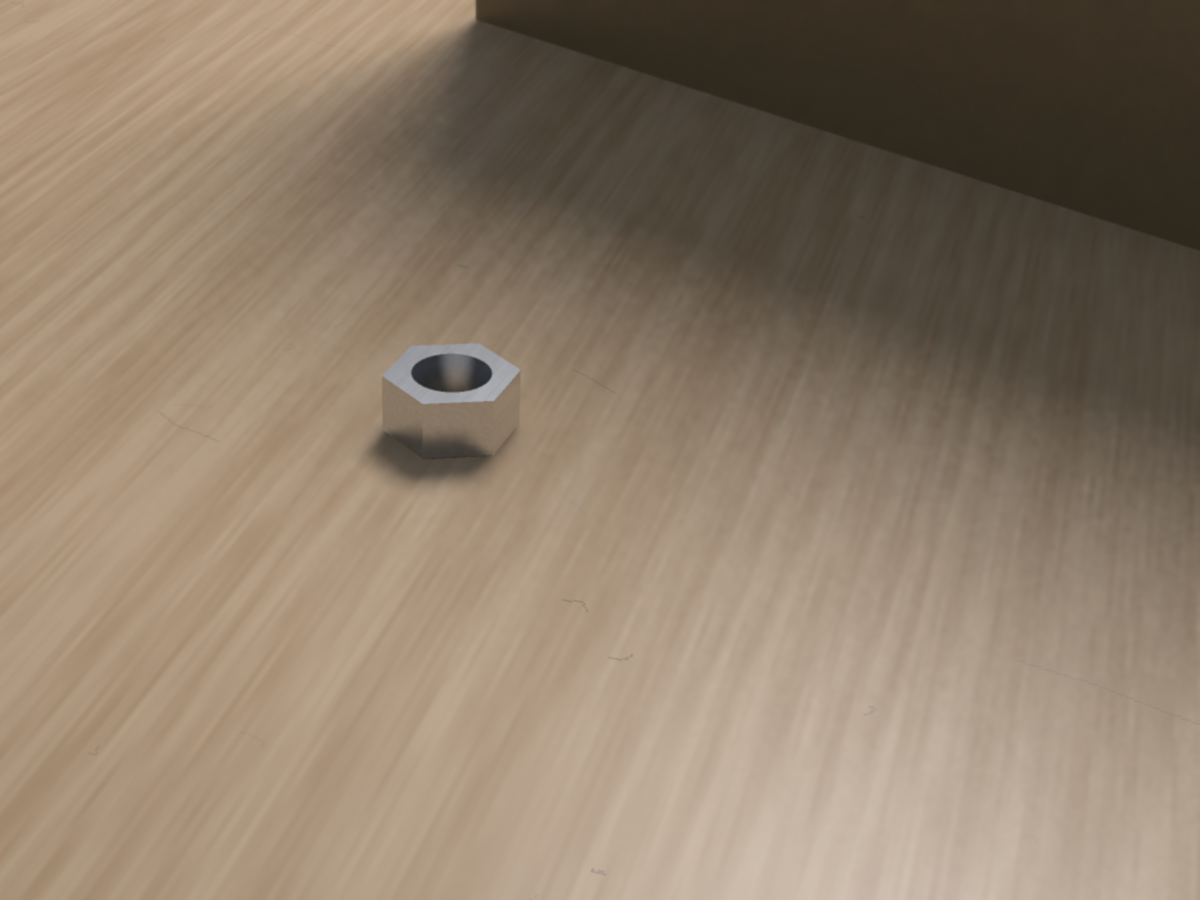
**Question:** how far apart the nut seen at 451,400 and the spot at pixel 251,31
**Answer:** About 20.5cm, straight-line.

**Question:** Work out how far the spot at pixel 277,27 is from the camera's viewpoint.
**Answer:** 48.4cm.

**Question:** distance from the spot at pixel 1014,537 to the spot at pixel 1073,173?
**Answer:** They're about 13.1cm apart.

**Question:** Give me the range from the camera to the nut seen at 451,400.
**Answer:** Depth: 30.8cm.

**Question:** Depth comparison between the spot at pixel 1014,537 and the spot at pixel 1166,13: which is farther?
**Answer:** Probably the spot at pixel 1166,13.

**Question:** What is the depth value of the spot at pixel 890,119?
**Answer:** I'd estimate 43.0cm.

